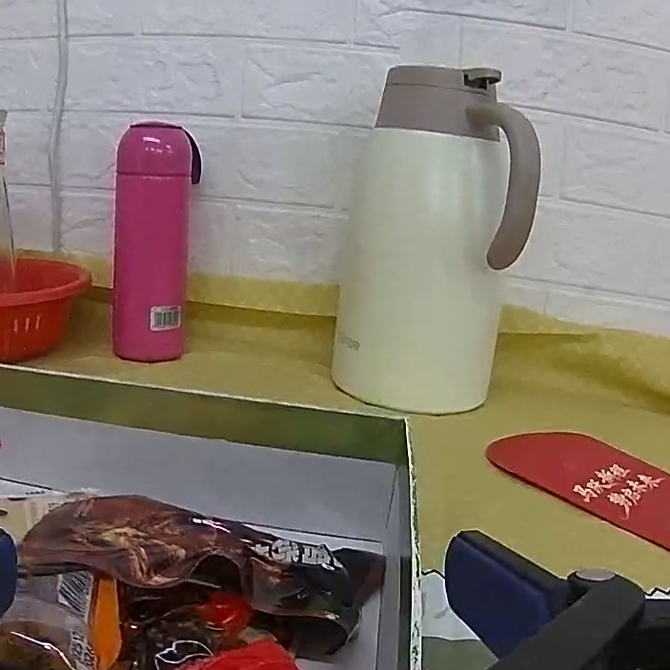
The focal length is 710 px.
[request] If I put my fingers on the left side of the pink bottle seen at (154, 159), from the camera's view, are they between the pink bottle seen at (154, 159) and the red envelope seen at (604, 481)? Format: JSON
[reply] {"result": "no"}
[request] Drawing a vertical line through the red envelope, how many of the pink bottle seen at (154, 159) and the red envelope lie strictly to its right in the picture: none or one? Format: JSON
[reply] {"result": "none"}
